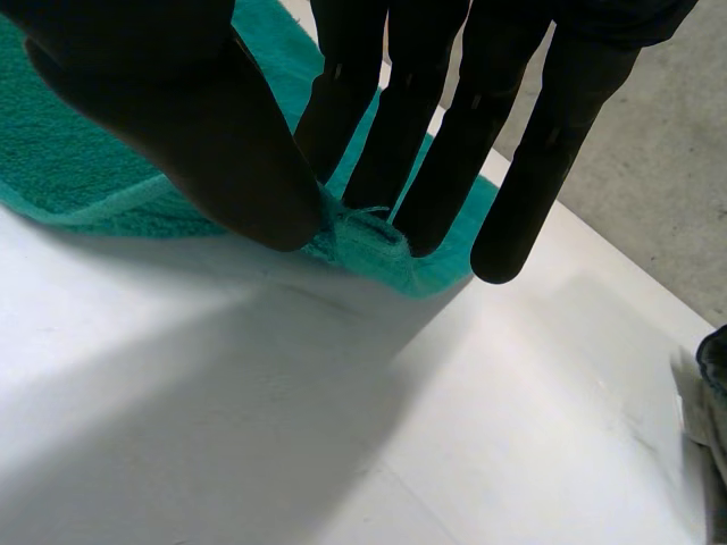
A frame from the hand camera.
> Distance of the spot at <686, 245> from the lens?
Estimated at 54.7 centimetres.
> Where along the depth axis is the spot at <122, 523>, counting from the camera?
11.0 centimetres.
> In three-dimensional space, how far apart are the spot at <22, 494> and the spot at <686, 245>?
Estimated: 66.0 centimetres.
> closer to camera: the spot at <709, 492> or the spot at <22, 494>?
The spot at <22, 494> is nearer the lens.
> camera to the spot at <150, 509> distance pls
11.6 centimetres, roughly.
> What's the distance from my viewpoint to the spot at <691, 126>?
Depth: 51.4 centimetres.
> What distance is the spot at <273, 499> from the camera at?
13.3 centimetres or so.
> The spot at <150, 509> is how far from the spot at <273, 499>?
It's about 3.4 centimetres.
